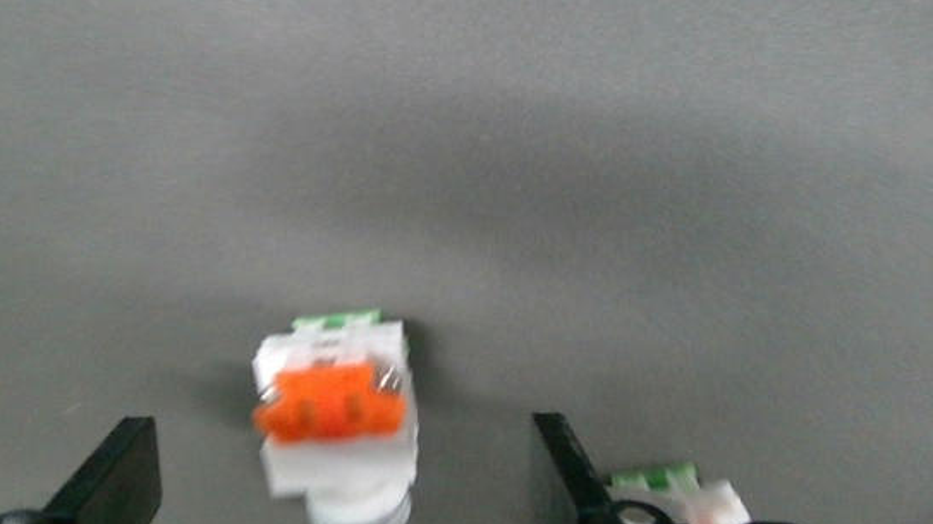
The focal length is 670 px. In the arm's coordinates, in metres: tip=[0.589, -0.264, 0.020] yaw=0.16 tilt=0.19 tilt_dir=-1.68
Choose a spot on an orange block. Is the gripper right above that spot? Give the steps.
Orange block: pixel (334, 423)
Where the gripper would land: (346, 461)
Gap right in the picture ≈ -0.002 m
Gap up in the picture ≈ 0.012 m
Picture right, in the arm's axes = (cos(yaw), sin(yaw)) = (cos(0.16), sin(0.16)) = (0.987, 0.159)
Picture up, in the arm's axes = (-sin(yaw), cos(yaw)) = (-0.159, 0.987)
Move = gap right · picture right + gap up · picture up = -0.002 · (0.987, 0.159) + 0.012 · (-0.159, 0.987) = (-0.004, 0.012) m
New position = tip + move = (0.589, -0.264) + (-0.004, 0.012) = (0.585, -0.252) m
Distance to move = √((-0.004)² + 0.012²) = 0.013 m
Lined up (within 0.02 m)? 0.013 < 0.02, so yes
